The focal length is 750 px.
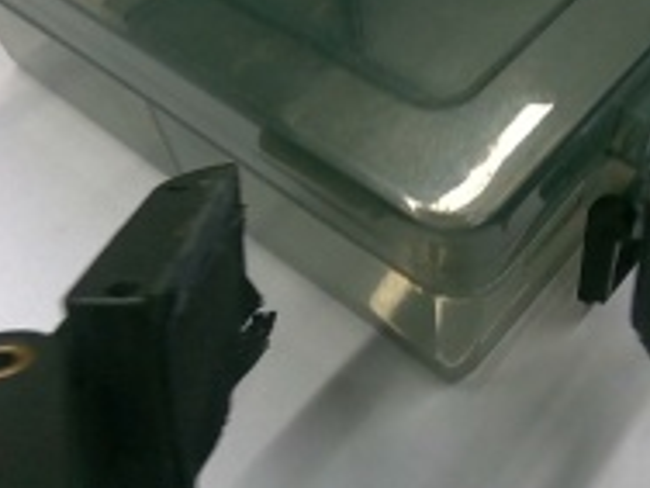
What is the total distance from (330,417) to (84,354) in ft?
0.17

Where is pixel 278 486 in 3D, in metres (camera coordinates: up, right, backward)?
(-0.037, -0.007, -0.114)

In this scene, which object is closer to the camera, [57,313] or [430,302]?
[430,302]

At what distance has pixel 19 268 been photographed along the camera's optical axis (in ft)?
0.48

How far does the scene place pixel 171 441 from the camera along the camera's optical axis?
7.7cm

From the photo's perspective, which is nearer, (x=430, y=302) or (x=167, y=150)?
(x=430, y=302)

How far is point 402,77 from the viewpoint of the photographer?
0.10 metres

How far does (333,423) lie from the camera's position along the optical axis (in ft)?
0.39

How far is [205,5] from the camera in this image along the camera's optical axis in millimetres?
108

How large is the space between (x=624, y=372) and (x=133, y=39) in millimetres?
90

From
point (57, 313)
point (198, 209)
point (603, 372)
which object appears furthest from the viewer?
point (57, 313)

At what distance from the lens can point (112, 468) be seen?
0.08 m

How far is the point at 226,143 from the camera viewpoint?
4.19 inches

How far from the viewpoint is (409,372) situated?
0.399ft

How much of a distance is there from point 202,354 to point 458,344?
45 millimetres

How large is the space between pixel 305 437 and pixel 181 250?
4.7 cm

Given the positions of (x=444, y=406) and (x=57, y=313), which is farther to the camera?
(x=57, y=313)

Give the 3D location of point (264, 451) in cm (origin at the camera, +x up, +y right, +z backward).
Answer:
(-3.2, -0.9, -11.7)

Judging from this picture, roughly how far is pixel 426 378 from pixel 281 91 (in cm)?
5.1

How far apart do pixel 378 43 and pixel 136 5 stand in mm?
37

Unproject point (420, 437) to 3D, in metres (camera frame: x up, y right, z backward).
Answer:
(-0.030, 0.015, -0.115)

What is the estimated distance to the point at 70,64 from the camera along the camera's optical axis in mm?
147

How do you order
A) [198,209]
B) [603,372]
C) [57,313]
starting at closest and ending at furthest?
[198,209] → [603,372] → [57,313]
